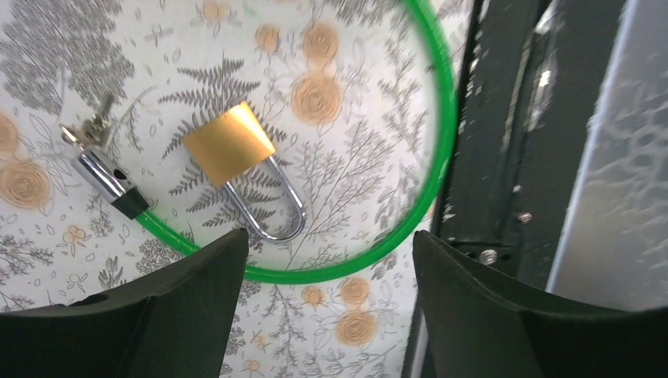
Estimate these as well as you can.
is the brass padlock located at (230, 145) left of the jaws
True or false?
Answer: True.
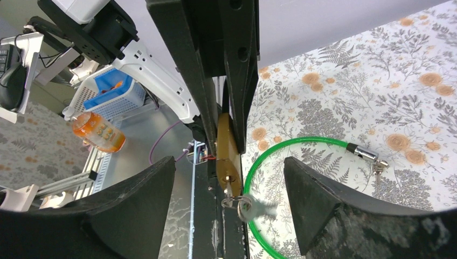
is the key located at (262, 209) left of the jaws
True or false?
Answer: False.
